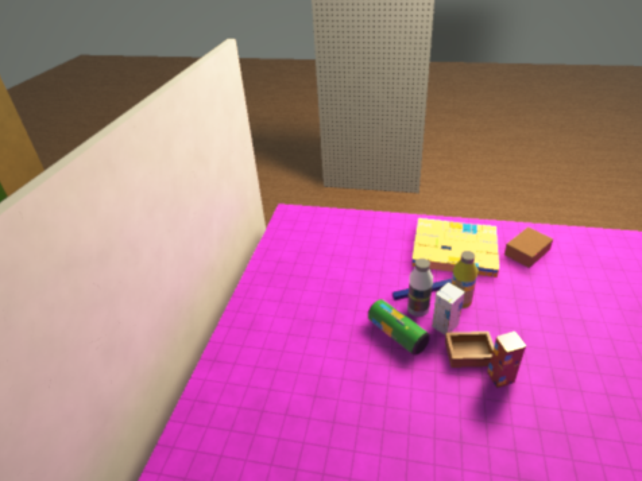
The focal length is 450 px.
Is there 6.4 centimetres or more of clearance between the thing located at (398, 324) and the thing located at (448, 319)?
no
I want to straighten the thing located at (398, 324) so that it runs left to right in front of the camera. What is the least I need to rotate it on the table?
50 deg
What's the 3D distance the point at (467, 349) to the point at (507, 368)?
10.8 centimetres
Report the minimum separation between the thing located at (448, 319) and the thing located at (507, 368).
10.8 centimetres
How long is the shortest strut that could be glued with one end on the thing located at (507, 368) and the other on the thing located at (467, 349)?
0.9 centimetres
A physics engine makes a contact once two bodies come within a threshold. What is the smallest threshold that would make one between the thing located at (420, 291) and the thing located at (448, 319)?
2.8 centimetres
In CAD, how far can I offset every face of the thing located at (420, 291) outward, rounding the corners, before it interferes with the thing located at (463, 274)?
5.1 centimetres
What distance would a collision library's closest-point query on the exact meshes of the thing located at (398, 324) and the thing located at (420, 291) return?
3.8 centimetres
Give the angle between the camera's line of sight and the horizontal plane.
39 deg
